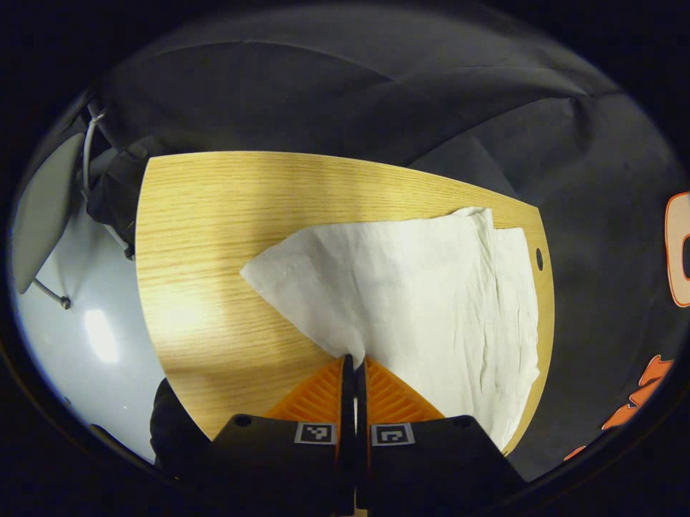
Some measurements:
closer one (the spot at pixel (484, 255), the light wooden table at pixel (211, 215)): light wooden table at pixel (211, 215)
camera-nearest of the spot at pixel (407, 185) and the spot at pixel (502, 134): spot at pixel (407, 185)
nearer of the spot at pixel (285, 103) and the spot at pixel (525, 284): spot at pixel (525, 284)
range to the spot at pixel (343, 260) (centimetres): 15.5
